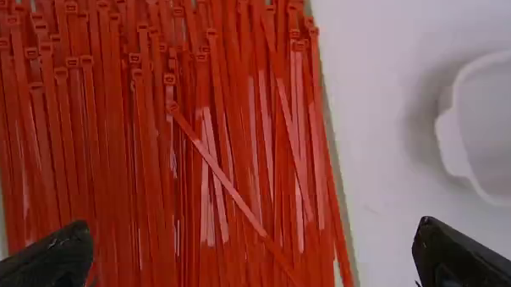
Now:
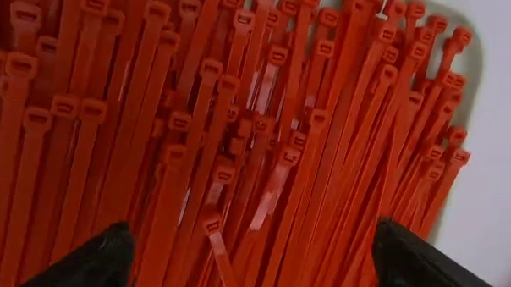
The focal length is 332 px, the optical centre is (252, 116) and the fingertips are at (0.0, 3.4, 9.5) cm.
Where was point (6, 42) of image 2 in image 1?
[35, 43]
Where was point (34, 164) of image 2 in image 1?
[65, 96]
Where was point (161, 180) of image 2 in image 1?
[135, 91]
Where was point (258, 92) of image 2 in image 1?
[174, 34]
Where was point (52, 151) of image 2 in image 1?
[73, 88]
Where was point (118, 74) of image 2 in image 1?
[94, 41]
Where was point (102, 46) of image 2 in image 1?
[81, 28]
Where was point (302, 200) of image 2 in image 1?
[223, 82]
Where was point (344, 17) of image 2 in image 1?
out of view
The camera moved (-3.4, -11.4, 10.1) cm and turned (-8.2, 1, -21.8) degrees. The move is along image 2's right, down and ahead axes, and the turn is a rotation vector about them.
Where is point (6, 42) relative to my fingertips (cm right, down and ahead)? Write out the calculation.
Same point in image 1: (35, 43)
Lens distortion: small
Without the rotation = (35, 43) rotated by (8.2, -1, 21.8) degrees = (68, -93)
Shift in y = -93 - 42 = -135 px
Pixels from centre = -93 - 116 = -209 px
Depth = (focal length * move down - pixels from centre * move ahead) / shift = (332 * (-11.4) - (-209) * 10.1) / (-135) = (-3784.8 - (-2110.9)) / (-135) = -1673.9 / (-135) = 12.4 cm
Right of the camera = (x - centre x) * depth / focal length = (6 - 252) * 12.4 / 332 = -9.2 cm
Down from the camera = (y - centre y) * depth / focal length = (42 - 116) * 12.4 / 332 = -2.8 cm
Offset = (right, down, depth) - fingertips = (-9.2, -2.8, 12.4) - (0.0, 3.4, 9.5) = (-9.2, -6.2, 2.9) cm
Would the fingertips close on that exact spot? no
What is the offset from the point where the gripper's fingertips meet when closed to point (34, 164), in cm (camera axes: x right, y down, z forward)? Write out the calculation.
Same point in image 1: (65, 96)
Lens distortion: small
Without the rotation = (65, 96) rotated by (8.2, -1, 21.8) degrees = (82, -25)
Shift in y = -25 - 164 = -189 px
Pixels from centre = -25 - 116 = -141 px
Depth = (focal length * move down - pixels from centre * move ahead) / shift = (332 * (-11.4) - (-141) * 10.1) / (-189) = (-3784.8 - (-1424.1)) / (-189) = -2360.7 / (-189) = 12.5 cm
Right of the camera = (x - centre x) * depth / focal length = (34 - 252) * 12.5 / 332 = -8.2 cm
Down from the camera = (y - centre y) * depth / focal length = (164 - 116) * 12.5 / 332 = 1.8 cm
Offset = (right, down, depth) - fingertips = (-8.2, 1.8, 12.5) - (0.0, 3.4, 9.5) = (-8.2, -1.6, 3.0) cm
Would the fingertips close on that exact spot? no
